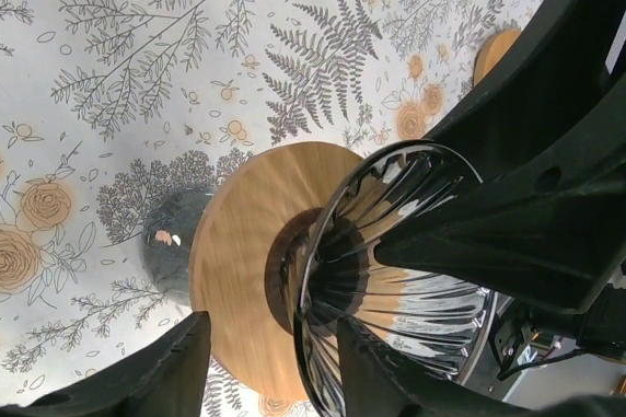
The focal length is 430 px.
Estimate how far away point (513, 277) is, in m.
0.164
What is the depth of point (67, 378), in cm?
27.9
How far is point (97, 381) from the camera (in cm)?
8.5
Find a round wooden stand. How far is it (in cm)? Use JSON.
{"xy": [277, 192], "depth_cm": 18.1}
